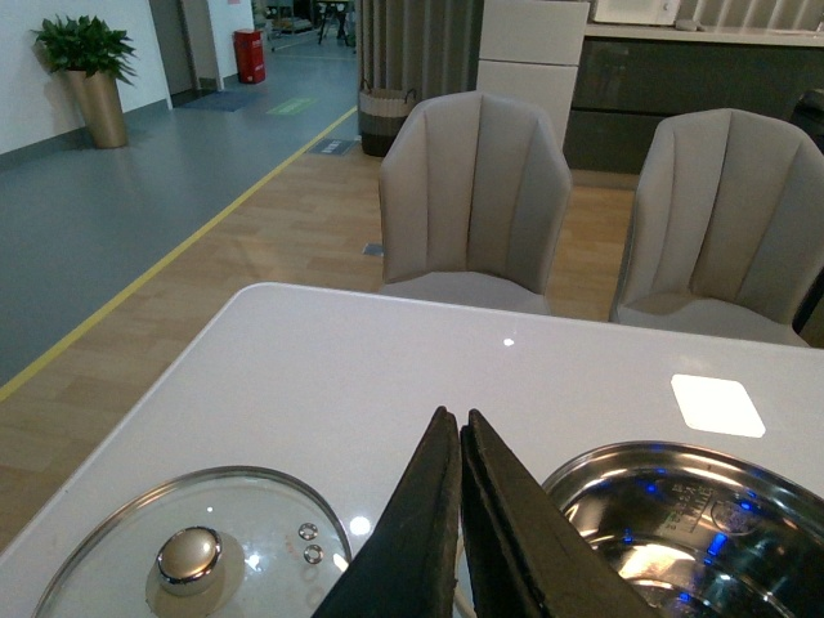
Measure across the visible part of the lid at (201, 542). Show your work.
Actual span ≈ 22.8 cm
Edges: (83, 542), (346, 542)
Apparent span = 346 - 83 = 263 px
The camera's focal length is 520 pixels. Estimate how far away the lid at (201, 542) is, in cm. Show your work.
Distance = focal length · actual span / apparent span = 520 · 22.8 / 263 = 45.1 cm
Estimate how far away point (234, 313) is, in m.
0.760
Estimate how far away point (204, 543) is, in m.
0.370
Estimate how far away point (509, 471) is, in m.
0.081
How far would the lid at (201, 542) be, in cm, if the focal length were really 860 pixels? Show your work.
Distance = focal length · actual span / apparent span = 860 · 22.8 / 263 = 74.6 cm
